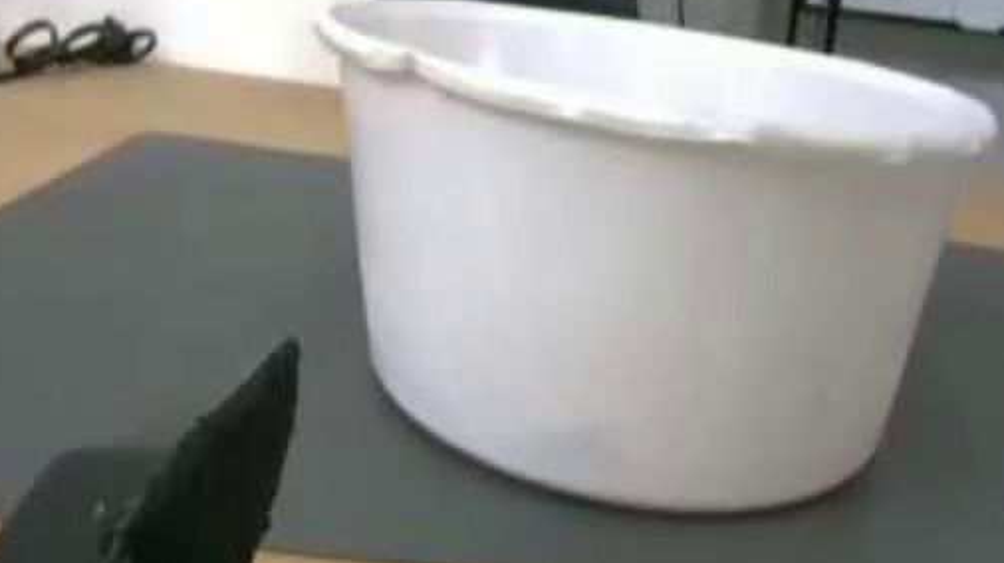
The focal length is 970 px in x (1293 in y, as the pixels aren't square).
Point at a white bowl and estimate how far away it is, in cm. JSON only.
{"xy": [651, 244], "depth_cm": 27.0}
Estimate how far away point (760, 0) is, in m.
2.939
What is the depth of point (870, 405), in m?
0.326
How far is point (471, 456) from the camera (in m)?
0.326
